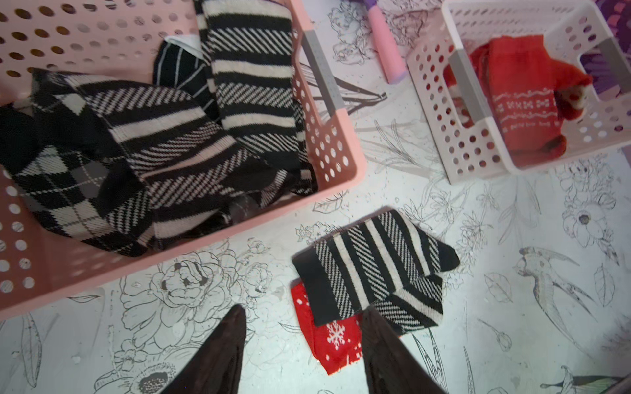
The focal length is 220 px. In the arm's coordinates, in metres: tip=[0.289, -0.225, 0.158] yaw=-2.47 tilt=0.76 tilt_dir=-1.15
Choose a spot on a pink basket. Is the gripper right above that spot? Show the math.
Pink basket: pixel (56, 34)
Going straight down, the gripper lands at: (273, 281)
Error right in the image ≈ -0.197 m
Error up in the image ≈ 0.197 m
Image right, in the arm's axes = (cos(yaw), sin(yaw)) = (cos(-2.47), sin(-2.47)) = (-0.783, -0.622)
Image up, in the arm's axes = (-sin(yaw), cos(yaw)) = (0.622, -0.783)
Move = error right * image right + error up * image up = -0.197 * (-0.783, -0.622) + 0.197 * (0.622, -0.783) = (0.277, -0.032) m
New position = tip + move = (0.289, -0.225) + (0.277, -0.032) = (0.566, -0.257) m
Length of the move = sqrt(0.277^2 + (-0.032)^2) = 0.279 m
Lined up (within 0.02 m)? 0.279 >= 0.02, so no
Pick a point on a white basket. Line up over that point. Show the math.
White basket: pixel (474, 140)
Going straight down, the gripper lands at: (273, 281)
Error right in the image ≈ 0.229 m
Error up in the image ≈ 0.149 m
Image right, in the arm's axes = (cos(yaw), sin(yaw)) = (cos(-2.47), sin(-2.47)) = (-0.783, -0.622)
Image up, in the arm's axes = (-sin(yaw), cos(yaw)) = (0.622, -0.783)
Move = error right * image right + error up * image up = 0.229 * (-0.783, -0.622) + 0.149 * (0.622, -0.783) = (-0.087, -0.259) m
New position = tip + move = (0.289, -0.225) + (-0.087, -0.259) = (0.202, -0.484) m
Length of the move = sqrt((-0.087)^2 + (-0.259)^2) = 0.273 m
Already lined up (within 0.02 m)? 0.273 >= 0.02, so no
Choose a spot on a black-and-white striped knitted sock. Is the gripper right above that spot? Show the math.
Black-and-white striped knitted sock: pixel (375, 264)
Going straight down, the gripper lands at: (273, 281)
Error right in the image ≈ 0.111 m
Error up in the image ≈ 0.015 m
Image right, in the arm's axes = (cos(yaw), sin(yaw)) = (cos(-2.47), sin(-2.47)) = (-0.783, -0.622)
Image up, in the arm's axes = (-sin(yaw), cos(yaw)) = (0.622, -0.783)
Move = error right * image right + error up * image up = 0.111 * (-0.783, -0.622) + 0.015 * (0.622, -0.783) = (-0.078, -0.081) m
New position = tip + move = (0.289, -0.225) + (-0.078, -0.081) = (0.211, -0.306) m
Length of the move = sqrt((-0.078)^2 + (-0.081)^2) = 0.112 m
Lined up (within 0.02 m)? 0.112 >= 0.02, so no
